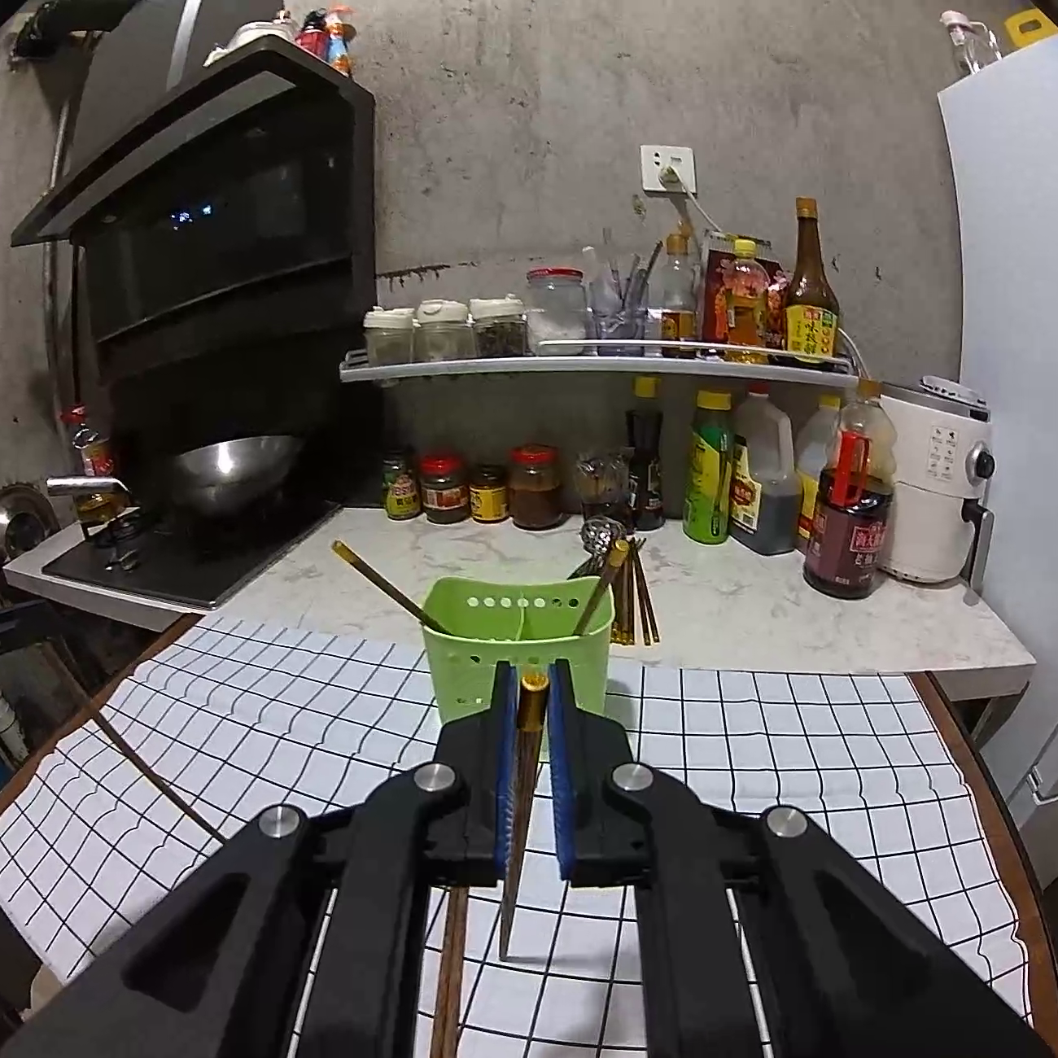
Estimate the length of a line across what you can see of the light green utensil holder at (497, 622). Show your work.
Physical span: about 13.2 cm
Edge pixels: (426, 649), (609, 649)
Span in the image = 609 - 426 = 183 px
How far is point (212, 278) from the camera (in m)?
0.757
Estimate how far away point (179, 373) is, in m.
0.891
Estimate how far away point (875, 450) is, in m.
0.522
